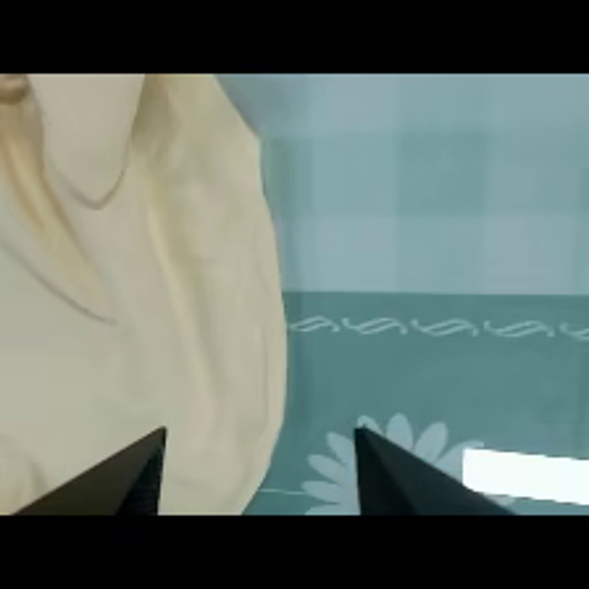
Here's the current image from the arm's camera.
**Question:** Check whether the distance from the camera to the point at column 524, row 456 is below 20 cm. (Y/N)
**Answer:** N

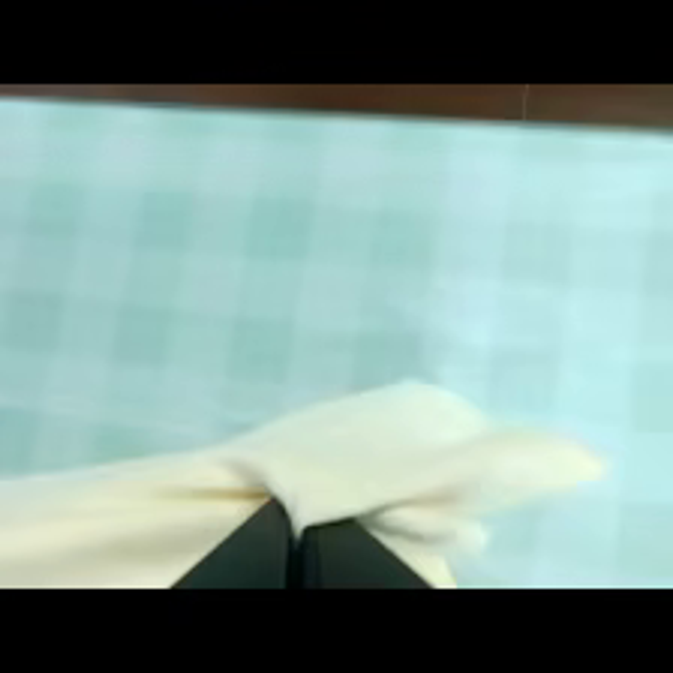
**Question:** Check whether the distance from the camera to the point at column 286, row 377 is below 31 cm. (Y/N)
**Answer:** N

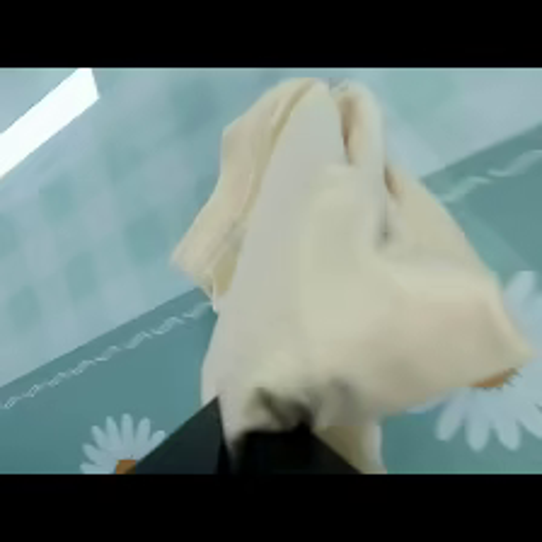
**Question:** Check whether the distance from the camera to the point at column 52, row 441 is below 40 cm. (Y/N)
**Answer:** N

